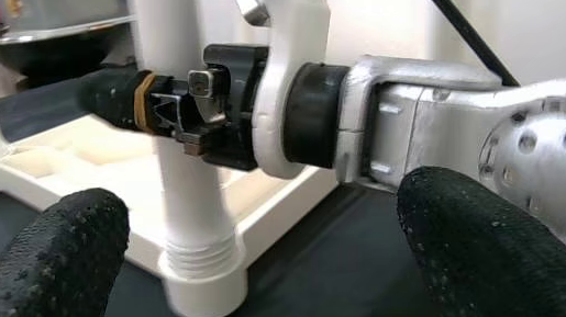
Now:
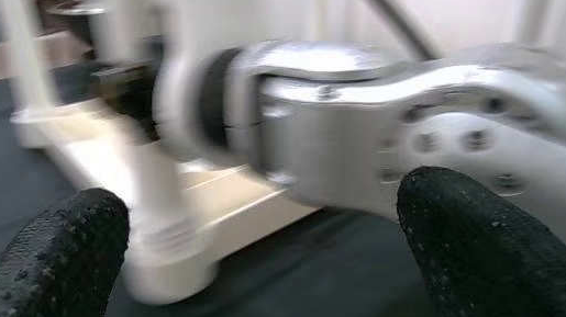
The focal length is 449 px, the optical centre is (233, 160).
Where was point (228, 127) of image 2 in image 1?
moved
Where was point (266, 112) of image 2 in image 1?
moved
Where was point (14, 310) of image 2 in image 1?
on the gripper
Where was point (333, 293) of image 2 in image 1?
out of view
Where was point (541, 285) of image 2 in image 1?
on the gripper
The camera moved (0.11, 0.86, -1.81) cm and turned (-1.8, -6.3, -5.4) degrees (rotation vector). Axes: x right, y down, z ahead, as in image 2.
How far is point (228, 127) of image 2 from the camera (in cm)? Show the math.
Same point in image 1: it moved, so can't triangulate
Estimated depth ≈ 18.6 cm
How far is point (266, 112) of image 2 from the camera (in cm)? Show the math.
Same point in image 1: it moved, so can't triangulate
Estimated depth ≈ 16.6 cm
